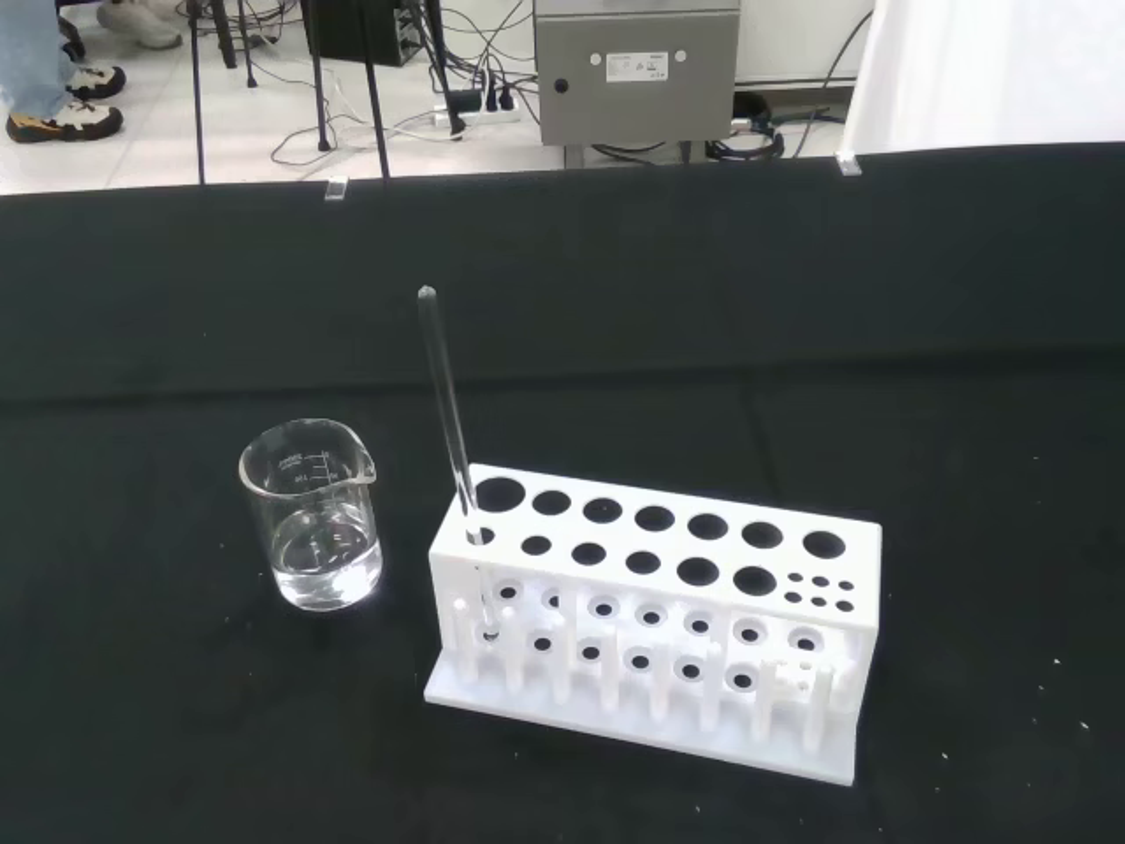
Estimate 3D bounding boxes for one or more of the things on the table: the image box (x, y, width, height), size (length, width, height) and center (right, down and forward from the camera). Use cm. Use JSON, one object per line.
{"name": "white test tube rack", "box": [425, 466, 456, 318], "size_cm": [22.4, 9.9, 8.9], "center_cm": [4.6, 10.4, 57.6]}
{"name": "glass beaker", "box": [239, 418, 144, 194], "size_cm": [6.8, 6.7, 9.8], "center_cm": [-14.4, 5.6, 63.4]}

